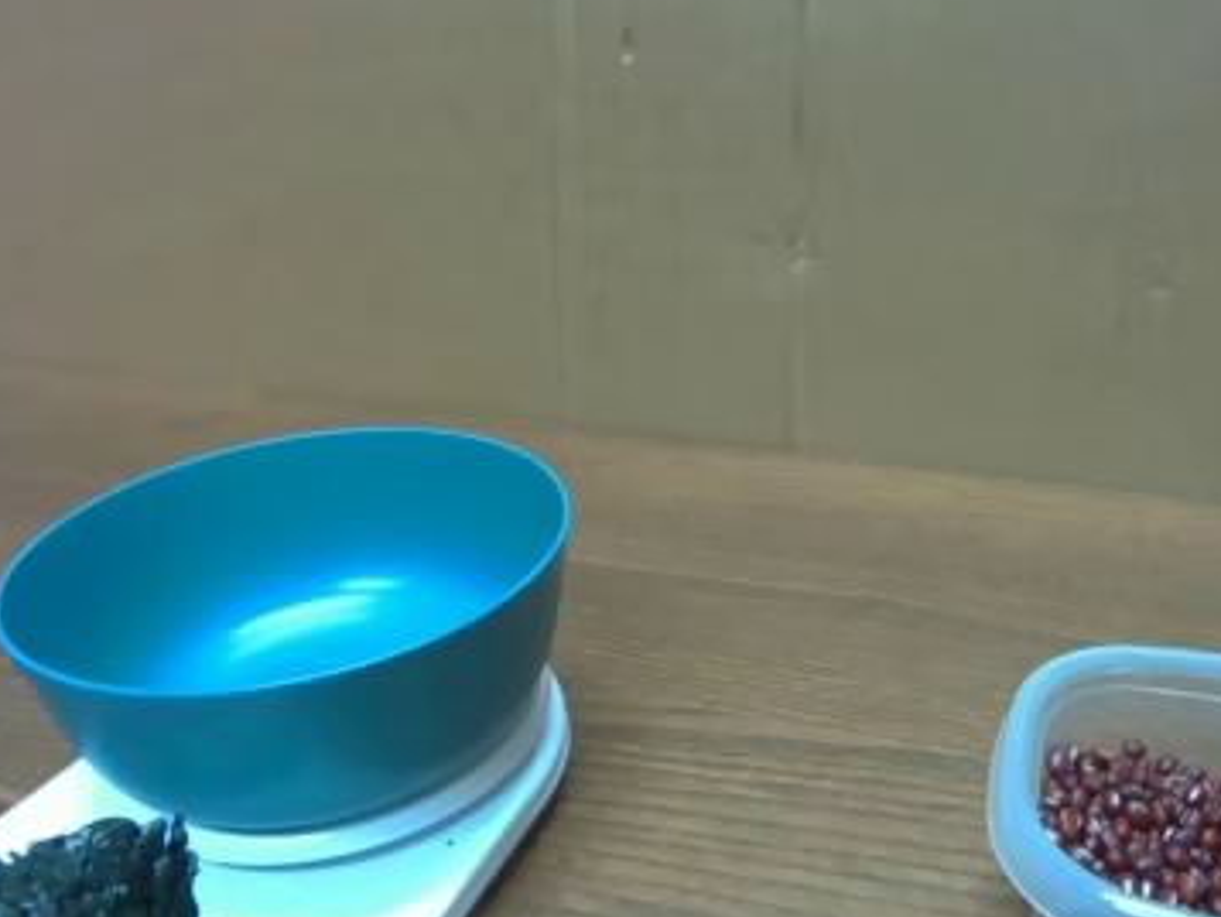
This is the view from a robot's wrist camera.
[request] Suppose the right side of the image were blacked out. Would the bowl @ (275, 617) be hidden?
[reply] no
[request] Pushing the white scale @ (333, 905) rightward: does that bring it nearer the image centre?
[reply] yes
